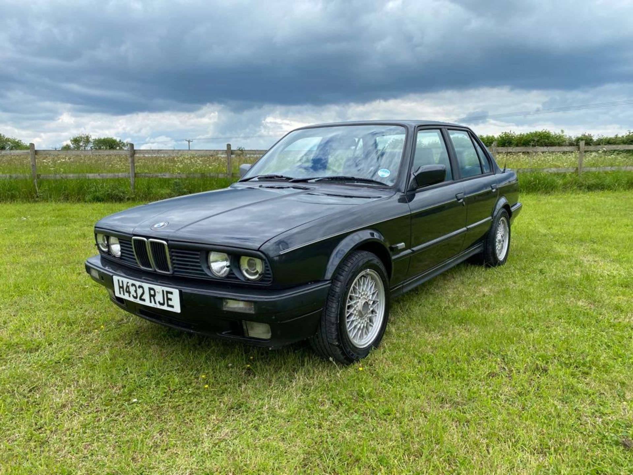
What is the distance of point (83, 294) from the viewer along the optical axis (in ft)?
12.8

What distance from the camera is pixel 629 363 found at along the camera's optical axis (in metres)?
2.63

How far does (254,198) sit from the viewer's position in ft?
9.63

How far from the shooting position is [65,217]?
316 inches

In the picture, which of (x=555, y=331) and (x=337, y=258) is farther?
(x=555, y=331)

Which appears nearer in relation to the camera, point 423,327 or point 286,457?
point 286,457

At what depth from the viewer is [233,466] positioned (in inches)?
74.6

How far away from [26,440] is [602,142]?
132 feet

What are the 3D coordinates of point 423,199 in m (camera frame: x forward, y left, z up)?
(3.27, -0.79, 0.28)

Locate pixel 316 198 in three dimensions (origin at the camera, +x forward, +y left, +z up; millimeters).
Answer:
(2859, -1, 252)

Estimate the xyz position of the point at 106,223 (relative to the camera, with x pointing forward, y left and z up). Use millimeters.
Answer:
(2859, 1358, 88)

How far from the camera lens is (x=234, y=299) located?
2.17 meters

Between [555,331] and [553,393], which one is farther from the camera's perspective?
[555,331]

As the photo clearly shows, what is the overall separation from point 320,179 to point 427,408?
173 cm

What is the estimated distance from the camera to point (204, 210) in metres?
2.69

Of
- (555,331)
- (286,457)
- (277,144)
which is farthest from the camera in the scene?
(277,144)

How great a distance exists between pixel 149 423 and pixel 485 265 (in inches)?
148

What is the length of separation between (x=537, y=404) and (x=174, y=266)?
2.01m

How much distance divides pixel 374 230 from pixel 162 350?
1.60 metres

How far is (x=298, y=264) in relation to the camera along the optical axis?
2.23 meters

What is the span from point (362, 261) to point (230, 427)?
44.7 inches

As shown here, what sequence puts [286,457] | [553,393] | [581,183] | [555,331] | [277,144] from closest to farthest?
[286,457] < [553,393] < [555,331] < [277,144] < [581,183]

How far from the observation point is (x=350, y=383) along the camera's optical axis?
8.09 ft
